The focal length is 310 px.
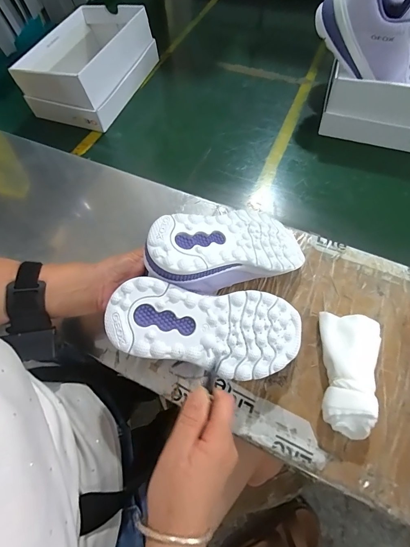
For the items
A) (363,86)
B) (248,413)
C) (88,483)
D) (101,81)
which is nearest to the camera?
(88,483)

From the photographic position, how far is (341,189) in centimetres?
50.0

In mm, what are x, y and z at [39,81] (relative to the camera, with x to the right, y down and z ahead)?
(-301, -353, 515)

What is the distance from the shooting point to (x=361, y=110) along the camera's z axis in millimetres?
486

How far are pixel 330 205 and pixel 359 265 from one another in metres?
0.128

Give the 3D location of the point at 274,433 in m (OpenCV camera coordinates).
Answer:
(0.074, 0.162, 0.353)

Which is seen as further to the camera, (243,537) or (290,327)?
(243,537)

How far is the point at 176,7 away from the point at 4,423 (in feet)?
3.776

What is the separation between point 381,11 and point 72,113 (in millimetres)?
550

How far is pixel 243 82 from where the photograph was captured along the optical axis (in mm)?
615

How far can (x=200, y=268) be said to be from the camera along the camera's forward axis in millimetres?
314

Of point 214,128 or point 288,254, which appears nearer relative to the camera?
point 288,254

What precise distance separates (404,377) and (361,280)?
0.116 metres

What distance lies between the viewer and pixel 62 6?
0.688m

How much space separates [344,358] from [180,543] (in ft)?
0.698

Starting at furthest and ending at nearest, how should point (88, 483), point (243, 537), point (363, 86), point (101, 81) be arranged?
point (243, 537) > point (101, 81) > point (363, 86) > point (88, 483)

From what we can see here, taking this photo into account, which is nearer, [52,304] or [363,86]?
[52,304]

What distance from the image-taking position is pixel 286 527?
87.8cm

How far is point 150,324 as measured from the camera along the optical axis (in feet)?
1.019

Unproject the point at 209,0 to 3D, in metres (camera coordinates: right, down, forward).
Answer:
(0.015, -0.812, 0.796)

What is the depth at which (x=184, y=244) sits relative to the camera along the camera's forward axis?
32.4cm

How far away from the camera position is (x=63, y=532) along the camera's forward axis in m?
0.230

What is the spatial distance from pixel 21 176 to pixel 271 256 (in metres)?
0.531
